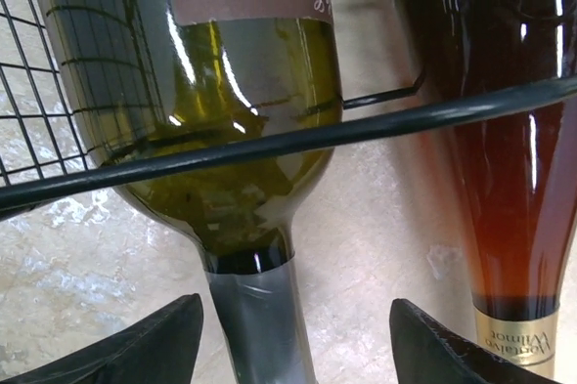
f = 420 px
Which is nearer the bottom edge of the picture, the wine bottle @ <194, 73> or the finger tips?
The finger tips.
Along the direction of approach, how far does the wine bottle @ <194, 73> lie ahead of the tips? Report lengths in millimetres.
11 millimetres.
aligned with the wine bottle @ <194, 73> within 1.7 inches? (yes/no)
No.
